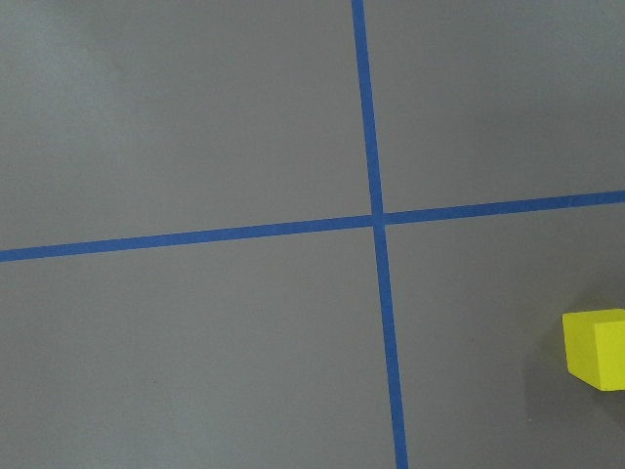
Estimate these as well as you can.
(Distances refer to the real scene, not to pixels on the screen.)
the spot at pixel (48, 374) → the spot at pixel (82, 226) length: 13 cm
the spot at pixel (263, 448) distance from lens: 39 cm
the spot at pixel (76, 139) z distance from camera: 40 cm
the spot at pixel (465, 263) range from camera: 38 cm
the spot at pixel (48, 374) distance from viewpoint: 40 cm
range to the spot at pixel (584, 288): 38 cm
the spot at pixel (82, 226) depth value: 40 cm
